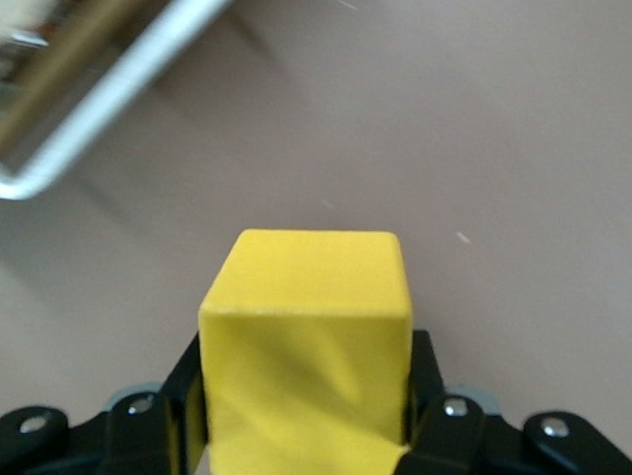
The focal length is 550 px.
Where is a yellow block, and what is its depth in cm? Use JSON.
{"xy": [306, 350], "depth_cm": 13.3}
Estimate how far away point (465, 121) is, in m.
0.391
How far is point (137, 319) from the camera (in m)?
0.426
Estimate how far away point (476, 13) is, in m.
0.379
